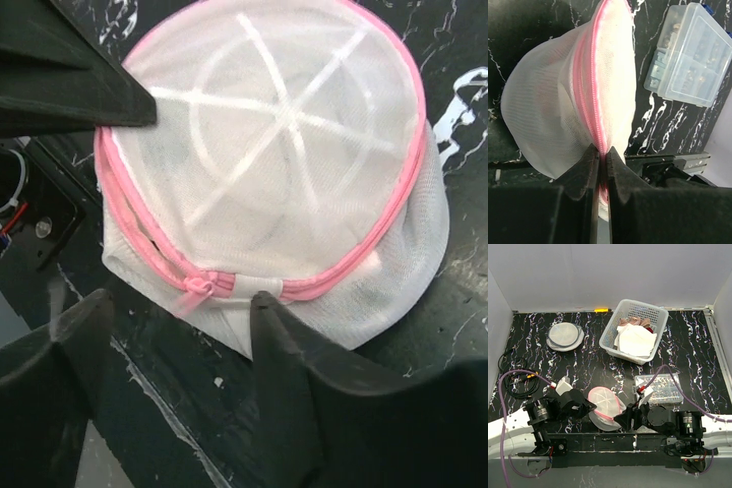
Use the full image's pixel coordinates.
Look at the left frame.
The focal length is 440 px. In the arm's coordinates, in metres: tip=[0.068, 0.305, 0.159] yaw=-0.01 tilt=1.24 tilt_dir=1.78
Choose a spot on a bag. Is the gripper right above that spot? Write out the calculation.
Bag: pixel (279, 153)
Where the gripper would land: (309, 338)
Offset right in the image ≈ 0.023 m, after correcting for the viewing angle (in raw pixels, the point is left of the landing spot)
Offset up in the image ≈ 0.071 m
Image right, in the arm's axes = (cos(yaw), sin(yaw)) = (cos(-0.01), sin(-0.01)) = (1.000, -0.010)
Image up, in the arm's axes = (-sin(yaw), cos(yaw)) = (0.010, 1.000)
Move = offset right × image right + offset up × image up = 0.023 × (1.000, -0.010) + 0.071 × (0.010, 1.000) = (0.024, 0.071) m
Goal = tip + move = (0.068, 0.305) + (0.024, 0.071) = (0.092, 0.376) m
Length of the move = √(0.024² + 0.071²) = 0.075 m
Lined up (within 0.02 m)? 0.075 ≥ 0.02, so no
